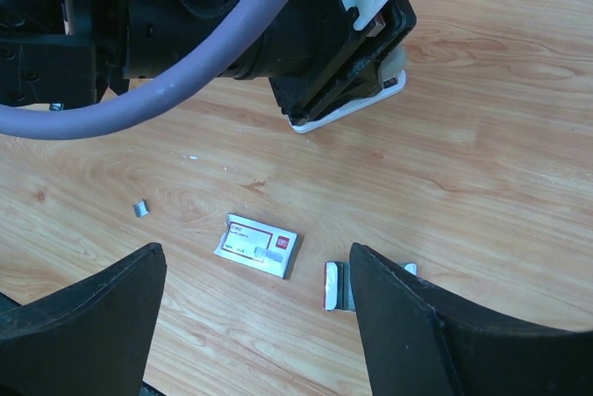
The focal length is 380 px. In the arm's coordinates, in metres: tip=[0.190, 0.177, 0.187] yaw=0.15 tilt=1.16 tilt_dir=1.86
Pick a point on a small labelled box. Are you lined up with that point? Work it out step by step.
Small labelled box: at (256, 245)
Where the gripper would land, going straight down: (319, 283)
Gap right in the picture ≈ -0.050 m
Gap up in the picture ≈ 0.033 m
Picture right, in the arm's axes = (cos(yaw), sin(yaw)) = (cos(0.15), sin(0.15)) = (0.989, 0.149)
Picture up, in the arm's axes = (-sin(yaw), cos(yaw)) = (-0.149, 0.989)
Move = gap right × picture right + gap up × picture up = -0.050 × (0.989, 0.149) + 0.033 × (-0.149, 0.989) = (-0.054, 0.025) m
Goal = tip + move = (0.190, 0.177) + (-0.054, 0.025) = (0.136, 0.202) m
Length of the move = √((-0.054)² + 0.025²) = 0.060 m
Lined up (within 0.02 m)? 0.060 ≥ 0.02, so no
